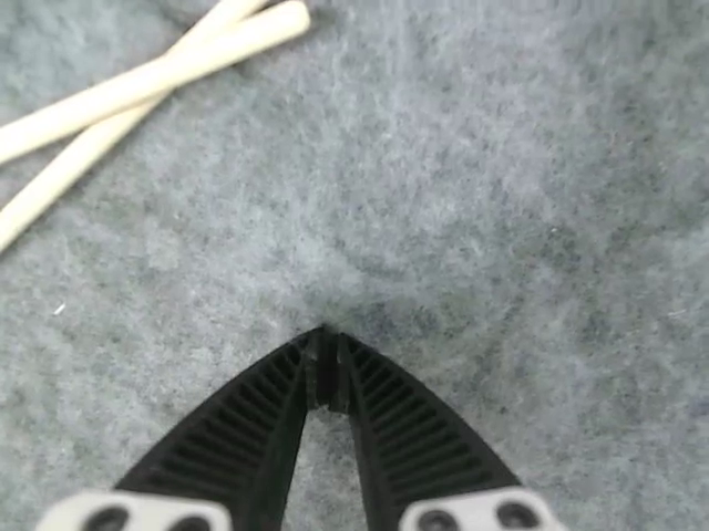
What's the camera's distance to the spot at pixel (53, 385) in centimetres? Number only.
12

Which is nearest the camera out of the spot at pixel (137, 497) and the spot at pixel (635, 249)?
spot at pixel (137, 497)

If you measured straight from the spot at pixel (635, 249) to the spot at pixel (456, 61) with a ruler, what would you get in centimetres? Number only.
6

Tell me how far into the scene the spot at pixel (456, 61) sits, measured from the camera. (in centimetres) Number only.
11

